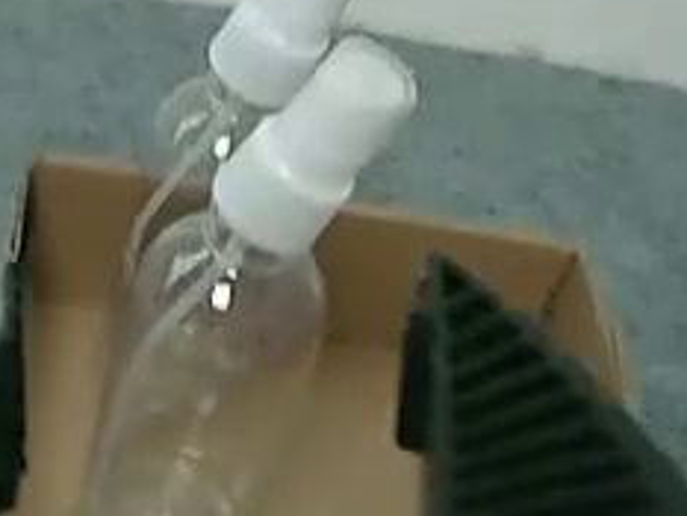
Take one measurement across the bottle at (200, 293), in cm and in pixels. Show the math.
Real size ≈ 4.1 cm
Endpoints: (135, 270), (321, 337)
Size in the image = √((321 − 135)² + (337 − 270)²) = 198 px
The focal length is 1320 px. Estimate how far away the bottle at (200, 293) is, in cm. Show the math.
Distance = focal length × real size / size in the image = 1320 × 4.1 / 198 = 27.3 cm
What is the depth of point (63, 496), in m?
0.317
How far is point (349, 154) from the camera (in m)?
0.241
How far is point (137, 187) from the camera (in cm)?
35.2
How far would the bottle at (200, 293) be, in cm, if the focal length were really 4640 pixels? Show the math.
Distance = focal length × real size / size in the image = 4640 × 4.1 / 198 = 96.1 cm
